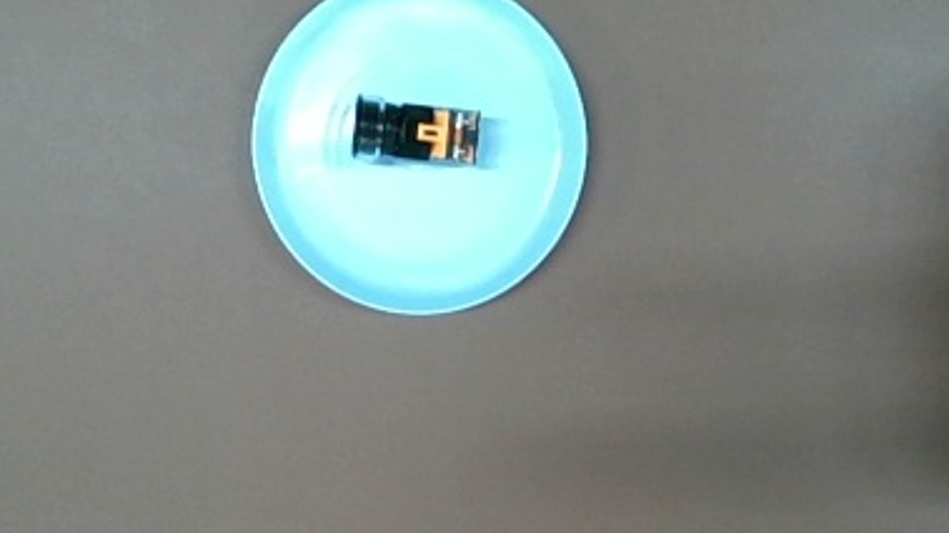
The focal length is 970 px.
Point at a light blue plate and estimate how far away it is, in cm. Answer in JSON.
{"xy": [399, 236], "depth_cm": 55.9}
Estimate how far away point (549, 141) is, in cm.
54.4
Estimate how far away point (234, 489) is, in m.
0.592
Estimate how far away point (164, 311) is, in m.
0.571
